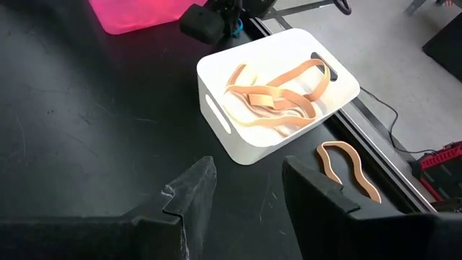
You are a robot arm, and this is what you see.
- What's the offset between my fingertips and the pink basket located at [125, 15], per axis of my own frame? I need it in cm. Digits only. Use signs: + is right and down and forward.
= -19, -10, 35
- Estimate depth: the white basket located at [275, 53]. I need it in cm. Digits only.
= 36
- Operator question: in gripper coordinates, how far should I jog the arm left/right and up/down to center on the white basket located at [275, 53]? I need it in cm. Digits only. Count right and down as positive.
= 6, -4
